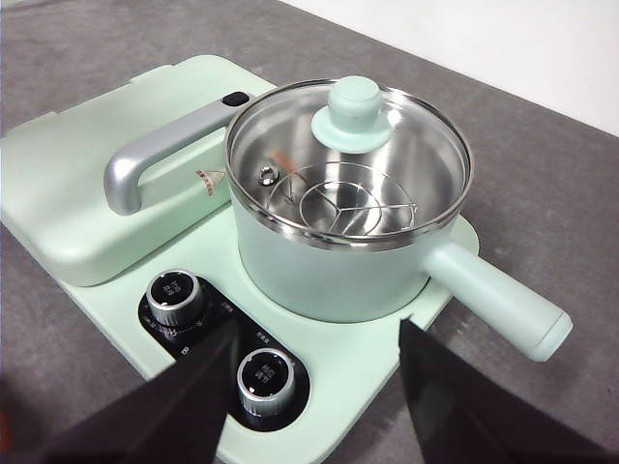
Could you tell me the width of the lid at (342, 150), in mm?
101 millimeters

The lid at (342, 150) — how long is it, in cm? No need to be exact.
15 centimeters

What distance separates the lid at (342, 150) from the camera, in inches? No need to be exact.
10 inches

